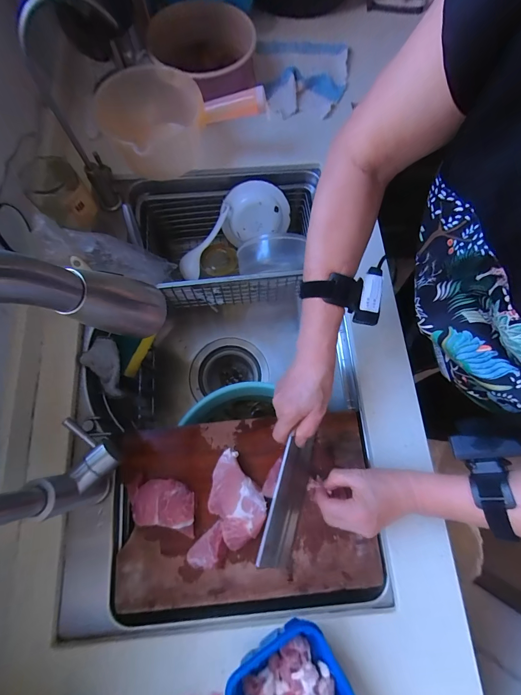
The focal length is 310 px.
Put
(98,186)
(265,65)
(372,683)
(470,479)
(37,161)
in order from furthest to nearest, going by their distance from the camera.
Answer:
(265,65), (98,186), (37,161), (372,683), (470,479)

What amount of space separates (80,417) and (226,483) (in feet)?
0.811

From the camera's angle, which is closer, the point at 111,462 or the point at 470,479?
the point at 470,479

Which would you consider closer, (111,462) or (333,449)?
(111,462)

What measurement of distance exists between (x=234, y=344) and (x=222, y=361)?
6.3 centimetres

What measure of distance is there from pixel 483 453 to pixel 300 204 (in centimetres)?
57.9

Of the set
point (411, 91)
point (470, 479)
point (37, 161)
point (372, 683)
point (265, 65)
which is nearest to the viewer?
point (411, 91)

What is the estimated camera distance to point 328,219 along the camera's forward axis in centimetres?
34.1

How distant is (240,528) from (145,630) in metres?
0.178

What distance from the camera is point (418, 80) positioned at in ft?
0.790

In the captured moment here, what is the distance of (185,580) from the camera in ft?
1.408

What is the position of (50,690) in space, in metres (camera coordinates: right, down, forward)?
(-0.255, 0.416, 0.372)

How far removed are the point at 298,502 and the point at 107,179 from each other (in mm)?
650

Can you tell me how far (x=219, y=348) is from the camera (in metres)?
0.739

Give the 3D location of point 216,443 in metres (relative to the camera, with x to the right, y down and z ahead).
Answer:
(-0.070, 0.151, 0.481)

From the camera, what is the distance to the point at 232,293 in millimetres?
679

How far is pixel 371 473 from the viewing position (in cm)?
40.2

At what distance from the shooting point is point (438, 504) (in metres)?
0.355

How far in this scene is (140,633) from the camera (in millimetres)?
406

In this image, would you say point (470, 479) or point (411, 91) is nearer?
point (411, 91)

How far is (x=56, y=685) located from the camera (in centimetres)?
37.5

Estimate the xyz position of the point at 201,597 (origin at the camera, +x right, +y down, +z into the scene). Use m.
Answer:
(-0.081, 0.344, 0.422)

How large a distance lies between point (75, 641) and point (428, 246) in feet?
2.086
